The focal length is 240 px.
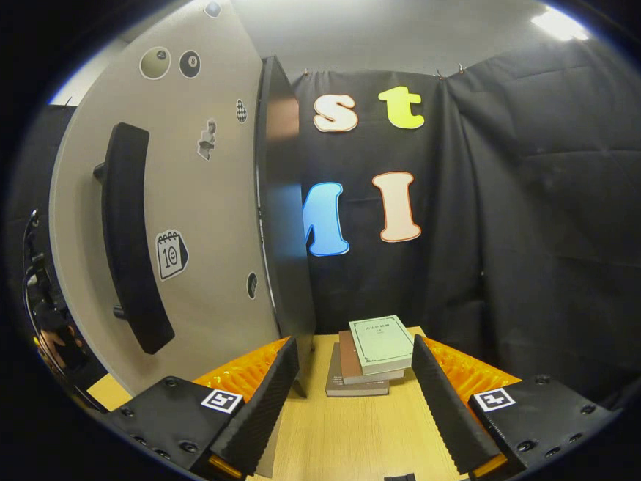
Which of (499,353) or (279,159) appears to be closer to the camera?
(279,159)

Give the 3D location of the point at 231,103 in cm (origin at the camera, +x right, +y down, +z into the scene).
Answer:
(-13.7, -22.1, 26.6)

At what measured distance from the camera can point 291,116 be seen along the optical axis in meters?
0.54

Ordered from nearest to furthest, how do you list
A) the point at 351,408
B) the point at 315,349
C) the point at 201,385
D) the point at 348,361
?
the point at 201,385 → the point at 351,408 → the point at 348,361 → the point at 315,349

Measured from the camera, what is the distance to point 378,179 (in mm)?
804

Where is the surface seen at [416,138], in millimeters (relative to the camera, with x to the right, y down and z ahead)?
(365, -461, 785)

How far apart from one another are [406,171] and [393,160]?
6.9cm

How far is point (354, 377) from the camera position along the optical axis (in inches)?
18.14

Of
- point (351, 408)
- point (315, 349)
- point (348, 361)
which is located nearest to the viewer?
point (351, 408)

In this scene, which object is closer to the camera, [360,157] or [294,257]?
[294,257]

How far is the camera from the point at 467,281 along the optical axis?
75.5cm

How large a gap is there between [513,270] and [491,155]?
0.49 m

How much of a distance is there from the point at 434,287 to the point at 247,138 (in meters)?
0.83

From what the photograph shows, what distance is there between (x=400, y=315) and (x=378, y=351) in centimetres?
35.3

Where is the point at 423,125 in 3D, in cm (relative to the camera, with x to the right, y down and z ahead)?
(40.0, -54.4, 77.9)

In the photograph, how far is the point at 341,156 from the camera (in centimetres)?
80.8

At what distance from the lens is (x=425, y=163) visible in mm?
785

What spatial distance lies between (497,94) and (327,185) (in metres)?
0.80

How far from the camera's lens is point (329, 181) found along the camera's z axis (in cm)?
81.1

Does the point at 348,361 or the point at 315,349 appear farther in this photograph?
the point at 315,349

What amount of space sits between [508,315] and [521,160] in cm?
63.6

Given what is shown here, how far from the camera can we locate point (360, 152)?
80.4 centimetres

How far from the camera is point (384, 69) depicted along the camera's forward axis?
804mm
